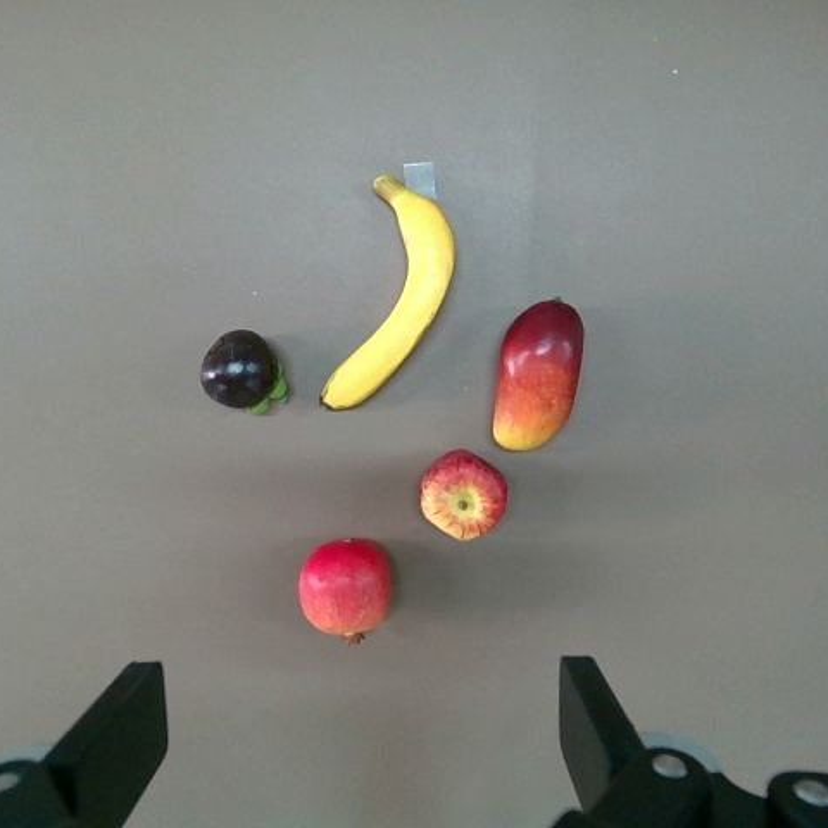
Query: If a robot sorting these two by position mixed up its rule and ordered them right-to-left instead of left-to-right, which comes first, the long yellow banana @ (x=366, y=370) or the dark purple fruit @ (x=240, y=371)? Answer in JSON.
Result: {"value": "the long yellow banana"}
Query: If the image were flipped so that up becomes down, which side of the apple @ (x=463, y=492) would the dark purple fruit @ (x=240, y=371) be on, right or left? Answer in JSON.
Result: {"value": "left"}
